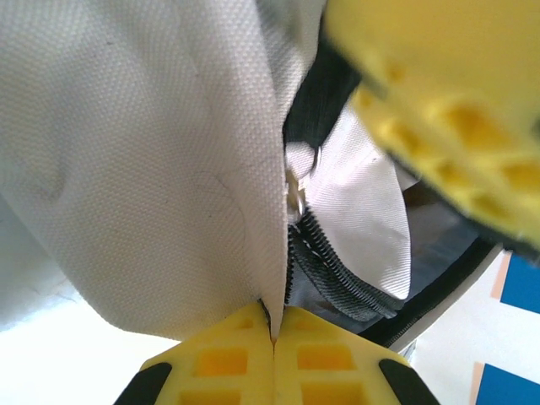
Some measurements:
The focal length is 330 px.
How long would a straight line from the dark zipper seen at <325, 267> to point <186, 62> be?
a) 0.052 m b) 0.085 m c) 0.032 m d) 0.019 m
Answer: b)
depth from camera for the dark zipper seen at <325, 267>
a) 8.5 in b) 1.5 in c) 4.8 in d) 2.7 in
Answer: c)
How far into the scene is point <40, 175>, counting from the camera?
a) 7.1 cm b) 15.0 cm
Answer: a)
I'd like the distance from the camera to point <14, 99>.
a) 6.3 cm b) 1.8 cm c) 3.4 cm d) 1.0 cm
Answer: a)
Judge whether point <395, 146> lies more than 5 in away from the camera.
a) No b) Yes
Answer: a)
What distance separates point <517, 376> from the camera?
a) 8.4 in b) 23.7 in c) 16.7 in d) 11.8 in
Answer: b)
